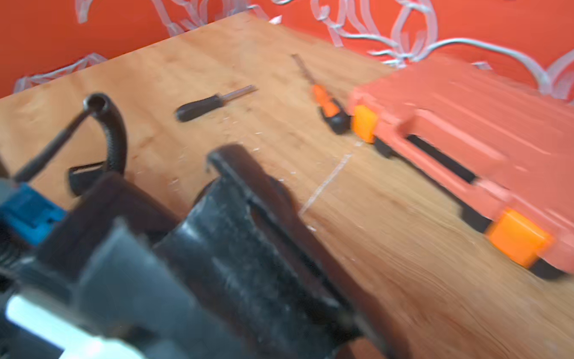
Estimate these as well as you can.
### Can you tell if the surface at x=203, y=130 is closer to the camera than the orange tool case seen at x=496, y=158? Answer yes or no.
No.

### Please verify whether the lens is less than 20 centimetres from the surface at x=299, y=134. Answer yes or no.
No.

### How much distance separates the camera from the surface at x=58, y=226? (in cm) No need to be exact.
The camera is 7 centimetres from the surface at x=58, y=226.

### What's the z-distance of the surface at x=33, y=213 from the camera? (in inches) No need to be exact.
Depth: 3 inches.

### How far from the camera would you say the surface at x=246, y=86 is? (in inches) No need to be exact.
Around 20 inches.

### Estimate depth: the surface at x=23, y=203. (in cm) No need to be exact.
Its depth is about 7 centimetres.

